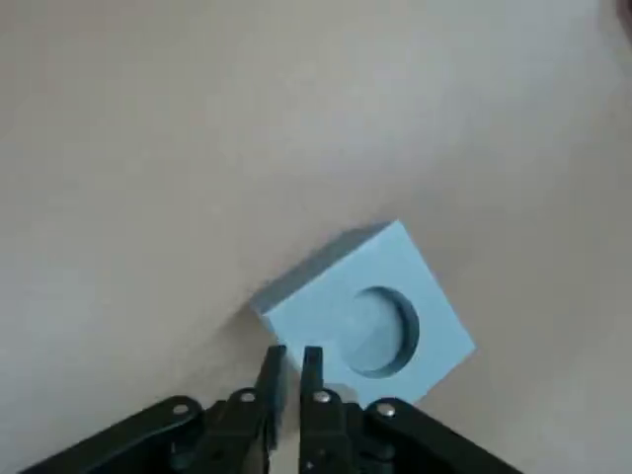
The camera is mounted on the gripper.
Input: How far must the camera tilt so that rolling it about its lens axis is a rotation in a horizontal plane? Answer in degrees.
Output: Approximately 15°.
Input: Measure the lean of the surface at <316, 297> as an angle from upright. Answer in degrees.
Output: Approximately 89°.
